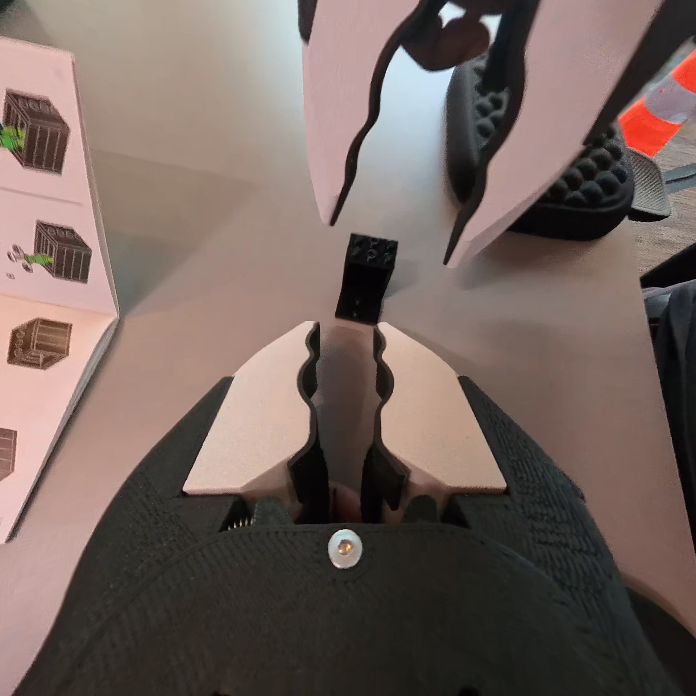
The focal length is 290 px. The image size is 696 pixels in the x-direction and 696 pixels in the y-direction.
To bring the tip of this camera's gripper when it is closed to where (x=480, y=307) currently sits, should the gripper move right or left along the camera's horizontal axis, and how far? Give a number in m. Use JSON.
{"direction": "right", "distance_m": 0.079}

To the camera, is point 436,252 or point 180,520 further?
point 436,252

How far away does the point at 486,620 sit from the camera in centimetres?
4.2

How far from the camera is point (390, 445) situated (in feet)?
0.235

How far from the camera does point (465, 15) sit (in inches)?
4.27

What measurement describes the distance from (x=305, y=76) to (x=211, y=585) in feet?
0.430

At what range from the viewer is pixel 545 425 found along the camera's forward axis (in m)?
0.152

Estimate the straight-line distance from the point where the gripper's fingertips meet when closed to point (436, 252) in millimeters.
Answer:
87

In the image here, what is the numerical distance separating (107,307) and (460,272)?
19.6 cm

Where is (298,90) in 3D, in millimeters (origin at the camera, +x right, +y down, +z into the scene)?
(-39, -199, 226)

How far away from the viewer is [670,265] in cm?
37.5

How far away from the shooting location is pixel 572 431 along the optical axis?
0.152 m

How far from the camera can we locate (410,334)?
164mm

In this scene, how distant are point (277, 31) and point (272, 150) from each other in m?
0.141

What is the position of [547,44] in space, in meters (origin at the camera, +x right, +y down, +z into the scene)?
(0.052, -0.079, 0.076)

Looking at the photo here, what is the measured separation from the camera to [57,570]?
0.377 ft

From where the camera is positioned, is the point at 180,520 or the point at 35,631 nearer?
the point at 180,520

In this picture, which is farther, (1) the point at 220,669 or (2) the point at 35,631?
(2) the point at 35,631

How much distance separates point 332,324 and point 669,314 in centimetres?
21.3

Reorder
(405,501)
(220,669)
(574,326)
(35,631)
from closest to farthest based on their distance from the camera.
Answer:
(220,669), (405,501), (35,631), (574,326)

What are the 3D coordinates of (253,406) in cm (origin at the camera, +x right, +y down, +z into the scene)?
(-2.7, 1.7, 8.3)

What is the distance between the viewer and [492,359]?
16.2cm

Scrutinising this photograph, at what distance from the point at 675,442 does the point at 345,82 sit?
0.234 m

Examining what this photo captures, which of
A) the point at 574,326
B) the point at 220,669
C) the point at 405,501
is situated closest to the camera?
the point at 220,669

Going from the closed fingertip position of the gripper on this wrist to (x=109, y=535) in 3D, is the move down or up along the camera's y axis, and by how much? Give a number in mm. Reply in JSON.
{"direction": "down", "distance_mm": 45}

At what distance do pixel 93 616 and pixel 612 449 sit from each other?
205 millimetres

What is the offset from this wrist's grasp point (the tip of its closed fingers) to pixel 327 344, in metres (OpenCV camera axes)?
(-0.010, 0.008, 0.014)
